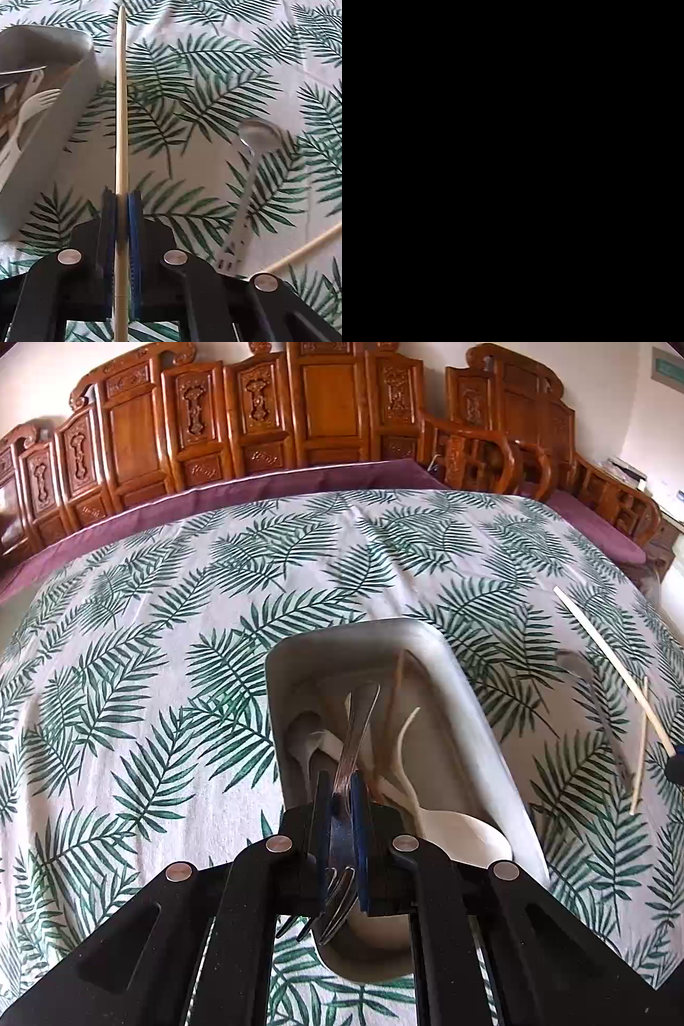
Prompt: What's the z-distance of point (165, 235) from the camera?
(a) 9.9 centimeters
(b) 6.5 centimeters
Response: (a) 9.9 centimeters

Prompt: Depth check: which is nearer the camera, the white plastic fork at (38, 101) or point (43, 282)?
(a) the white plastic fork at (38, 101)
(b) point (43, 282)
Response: (b) point (43, 282)

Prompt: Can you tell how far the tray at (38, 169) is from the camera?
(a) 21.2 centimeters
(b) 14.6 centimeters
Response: (a) 21.2 centimeters

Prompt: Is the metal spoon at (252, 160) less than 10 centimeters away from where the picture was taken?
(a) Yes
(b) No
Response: (b) No

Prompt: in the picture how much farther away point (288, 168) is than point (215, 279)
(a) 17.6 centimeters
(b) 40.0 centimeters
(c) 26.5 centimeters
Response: (a) 17.6 centimeters

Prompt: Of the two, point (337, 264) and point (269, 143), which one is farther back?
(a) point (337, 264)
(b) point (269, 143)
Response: (b) point (269, 143)

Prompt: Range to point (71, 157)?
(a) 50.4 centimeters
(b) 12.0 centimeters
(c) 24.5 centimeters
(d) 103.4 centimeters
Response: (c) 24.5 centimeters

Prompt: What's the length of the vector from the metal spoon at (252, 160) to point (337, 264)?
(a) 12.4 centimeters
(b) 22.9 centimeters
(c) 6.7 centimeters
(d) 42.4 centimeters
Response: (a) 12.4 centimeters

